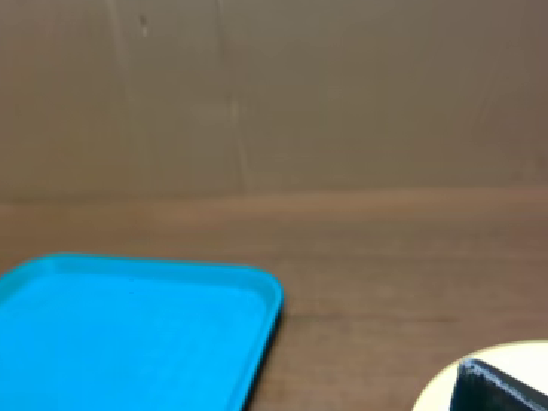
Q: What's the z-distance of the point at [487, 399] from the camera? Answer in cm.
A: 8.7 cm.
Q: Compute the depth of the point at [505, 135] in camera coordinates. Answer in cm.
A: 56.1 cm.
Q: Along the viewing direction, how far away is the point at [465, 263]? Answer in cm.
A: 44.7 cm.
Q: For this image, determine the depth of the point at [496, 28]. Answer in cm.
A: 51.7 cm.
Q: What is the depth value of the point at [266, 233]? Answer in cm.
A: 53.7 cm.
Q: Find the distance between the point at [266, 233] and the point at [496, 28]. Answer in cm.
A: 31.7 cm.
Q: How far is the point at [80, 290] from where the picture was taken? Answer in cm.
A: 46.1 cm.
